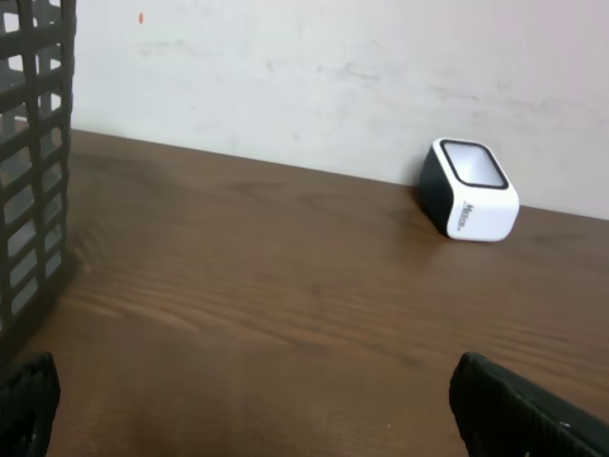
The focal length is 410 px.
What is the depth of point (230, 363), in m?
0.294
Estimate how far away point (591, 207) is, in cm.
59.7
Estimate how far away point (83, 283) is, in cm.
33.8
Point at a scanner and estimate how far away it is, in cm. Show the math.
Pixel: (471, 191)
Edges: (419, 172), (517, 212)
Size in the image = √((517 − 419)² + (212 − 172)²) = 106 px
Actual size ≈ 12.9 cm
Distance = focal length × actual size / size in the image = 410 × 12.9 / 106 = 49.9 cm
